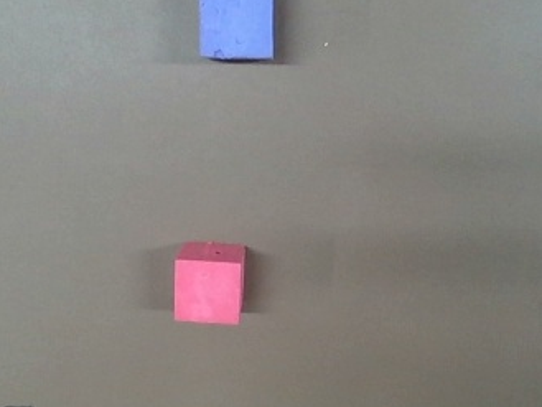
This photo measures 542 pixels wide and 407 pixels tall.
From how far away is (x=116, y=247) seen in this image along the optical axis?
630 mm

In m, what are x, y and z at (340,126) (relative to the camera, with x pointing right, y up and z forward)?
(0.065, 0.073, 0.606)

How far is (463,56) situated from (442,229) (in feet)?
0.541

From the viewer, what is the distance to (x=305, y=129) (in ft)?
1.988

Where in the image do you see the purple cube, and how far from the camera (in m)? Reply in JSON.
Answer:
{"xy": [236, 20], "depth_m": 0.532}

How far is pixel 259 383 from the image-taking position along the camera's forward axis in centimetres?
65.7

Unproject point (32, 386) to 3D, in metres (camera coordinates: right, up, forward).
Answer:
(-0.249, -0.191, 0.659)

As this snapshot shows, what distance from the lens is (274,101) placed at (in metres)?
0.601

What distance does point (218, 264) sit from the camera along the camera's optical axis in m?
0.572

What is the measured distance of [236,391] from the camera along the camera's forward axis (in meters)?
0.658

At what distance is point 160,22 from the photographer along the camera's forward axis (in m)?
0.588

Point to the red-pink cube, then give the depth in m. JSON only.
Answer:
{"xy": [211, 282], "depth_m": 0.575}

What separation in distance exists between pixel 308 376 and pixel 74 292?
0.252 metres

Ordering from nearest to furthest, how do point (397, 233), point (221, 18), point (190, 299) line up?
point (221, 18) → point (190, 299) → point (397, 233)

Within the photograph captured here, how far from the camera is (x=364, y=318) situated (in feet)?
2.106

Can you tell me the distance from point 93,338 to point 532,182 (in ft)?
1.518

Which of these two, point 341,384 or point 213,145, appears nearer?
point 213,145

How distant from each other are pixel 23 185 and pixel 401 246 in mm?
373

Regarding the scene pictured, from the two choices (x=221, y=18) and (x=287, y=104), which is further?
(x=287, y=104)
